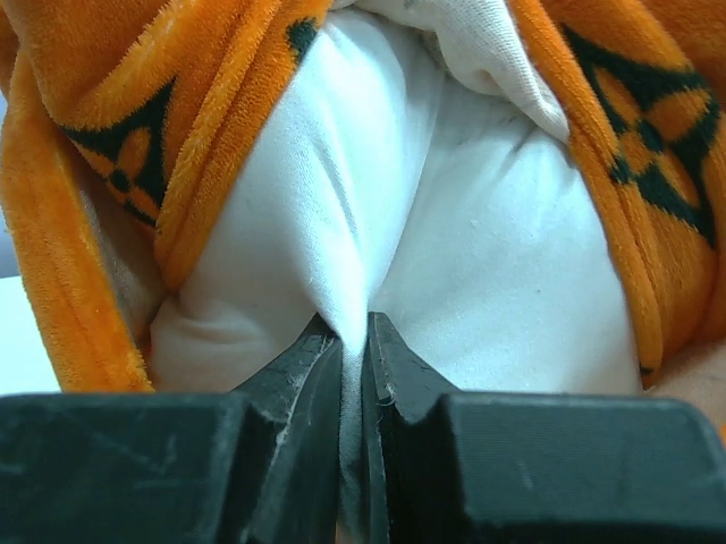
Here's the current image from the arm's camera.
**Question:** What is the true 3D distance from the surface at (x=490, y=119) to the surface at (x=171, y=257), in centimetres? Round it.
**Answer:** ~12 centimetres.

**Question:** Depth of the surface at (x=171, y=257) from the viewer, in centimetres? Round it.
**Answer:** ~14 centimetres.

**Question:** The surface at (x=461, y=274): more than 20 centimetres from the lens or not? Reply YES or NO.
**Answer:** NO.

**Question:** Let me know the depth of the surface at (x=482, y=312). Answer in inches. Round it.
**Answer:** ~6 inches.

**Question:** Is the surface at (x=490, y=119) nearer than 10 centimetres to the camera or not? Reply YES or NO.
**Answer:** NO.

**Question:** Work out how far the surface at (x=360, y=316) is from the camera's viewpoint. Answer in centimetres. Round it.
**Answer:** ~12 centimetres.

